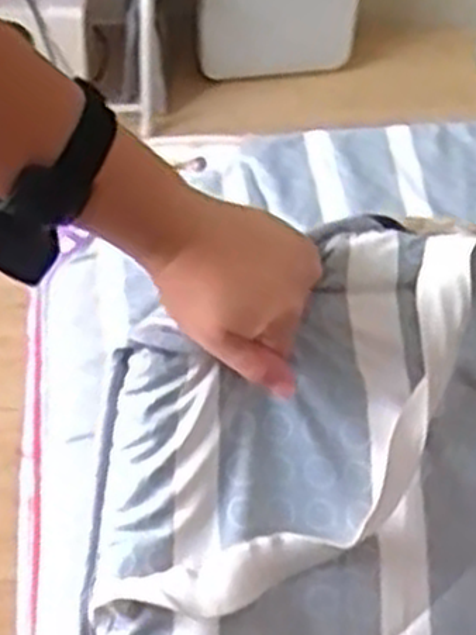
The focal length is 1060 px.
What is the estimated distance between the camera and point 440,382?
603 millimetres

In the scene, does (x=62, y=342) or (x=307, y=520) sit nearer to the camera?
(x=307, y=520)

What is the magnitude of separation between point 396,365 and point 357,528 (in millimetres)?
95

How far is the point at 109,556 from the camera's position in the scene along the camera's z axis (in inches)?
22.91

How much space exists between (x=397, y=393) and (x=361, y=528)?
0.082 meters

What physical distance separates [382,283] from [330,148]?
0.683 metres

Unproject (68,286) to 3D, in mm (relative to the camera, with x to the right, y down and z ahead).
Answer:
(-184, -34, 1148)

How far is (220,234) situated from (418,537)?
0.666 feet

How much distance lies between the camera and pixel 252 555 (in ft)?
1.905

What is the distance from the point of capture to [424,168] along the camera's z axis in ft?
4.244

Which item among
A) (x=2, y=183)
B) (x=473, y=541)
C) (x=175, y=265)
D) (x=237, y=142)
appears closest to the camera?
(x=2, y=183)

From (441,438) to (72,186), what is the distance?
0.257 meters

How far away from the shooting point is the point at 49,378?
1.095 meters

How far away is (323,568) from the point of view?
59.1 cm

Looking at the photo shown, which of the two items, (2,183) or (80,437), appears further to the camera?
(80,437)

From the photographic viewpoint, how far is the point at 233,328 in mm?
555

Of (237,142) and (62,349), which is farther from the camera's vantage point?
(237,142)

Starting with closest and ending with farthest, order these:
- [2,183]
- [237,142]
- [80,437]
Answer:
[2,183] → [80,437] → [237,142]

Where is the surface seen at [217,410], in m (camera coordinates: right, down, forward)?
(-0.011, 0.050, 0.582)

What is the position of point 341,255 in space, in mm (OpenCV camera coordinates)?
(60, -36, 618)

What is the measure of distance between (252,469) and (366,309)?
0.114 metres

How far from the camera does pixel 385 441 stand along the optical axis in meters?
0.631

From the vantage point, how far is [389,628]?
59.9 cm
